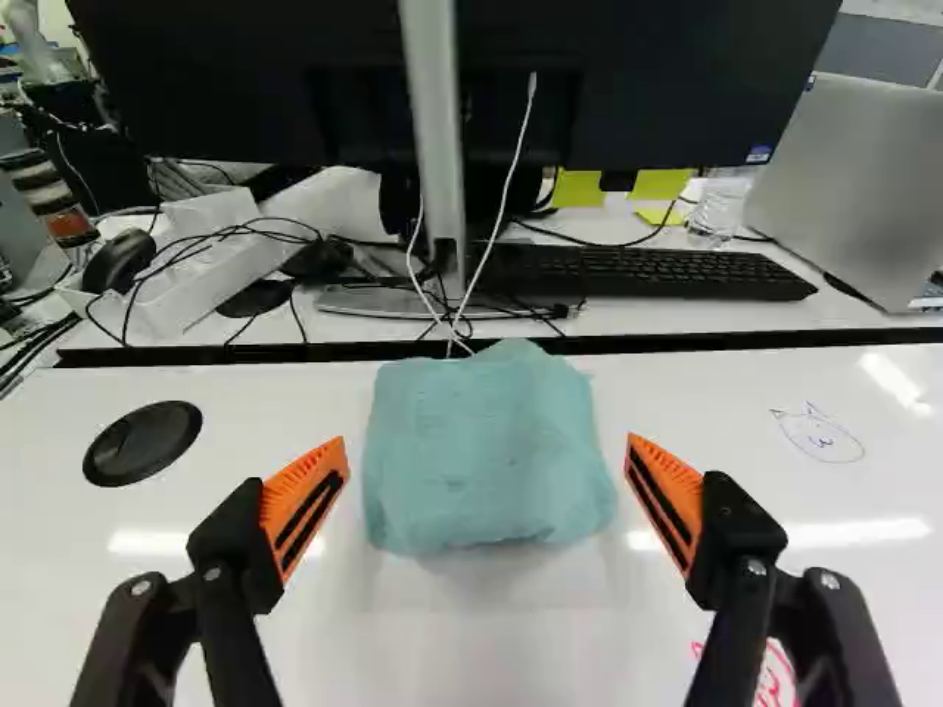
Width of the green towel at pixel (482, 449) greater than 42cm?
no
